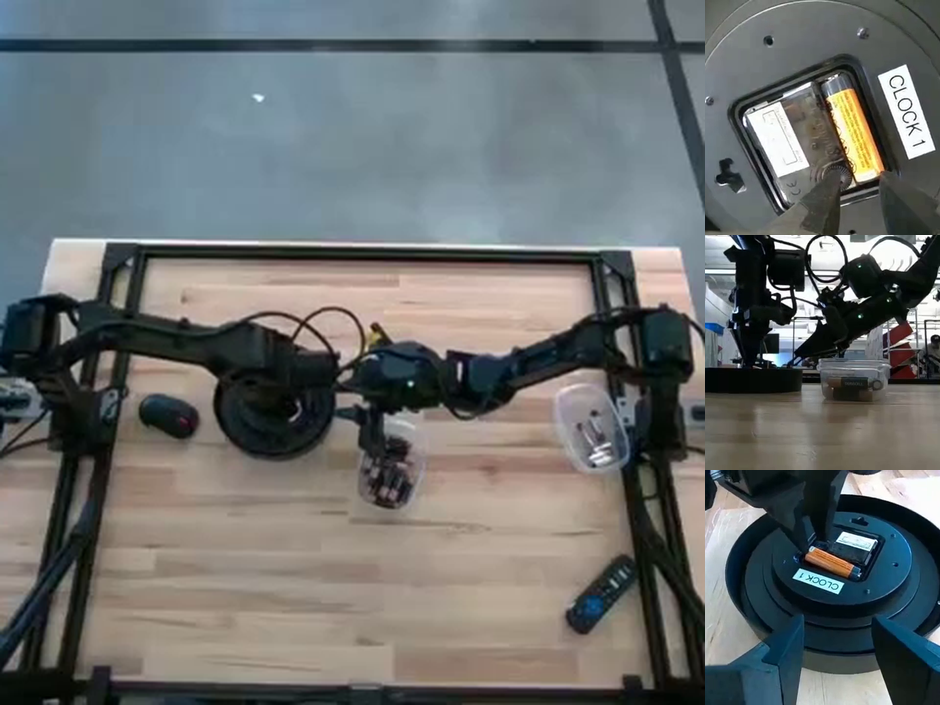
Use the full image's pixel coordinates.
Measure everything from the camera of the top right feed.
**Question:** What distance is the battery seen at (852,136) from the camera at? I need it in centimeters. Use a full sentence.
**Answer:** The battery seen at (852,136) has a depth from the camera of 10.4 centimeters.

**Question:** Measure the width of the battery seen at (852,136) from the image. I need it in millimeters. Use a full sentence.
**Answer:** To grasp the battery seen at (852,136), the gripper must open about 13 millimeters.

